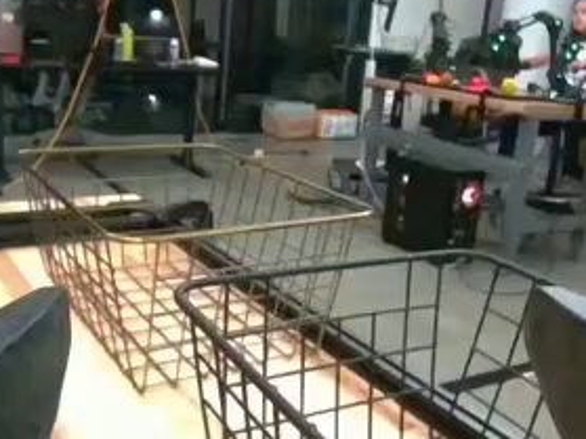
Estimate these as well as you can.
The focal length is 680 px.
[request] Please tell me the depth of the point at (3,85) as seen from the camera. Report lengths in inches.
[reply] It's 140.9 inches away.
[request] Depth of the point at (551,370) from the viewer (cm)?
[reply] Its depth is about 11.2 centimeters.
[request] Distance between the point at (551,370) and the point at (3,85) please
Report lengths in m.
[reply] I get 3.895 meters.
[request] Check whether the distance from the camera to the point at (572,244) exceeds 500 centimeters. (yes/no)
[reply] No.
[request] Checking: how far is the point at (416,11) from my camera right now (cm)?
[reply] Looks like 492.4 centimeters.
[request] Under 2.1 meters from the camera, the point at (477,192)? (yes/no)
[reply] No.
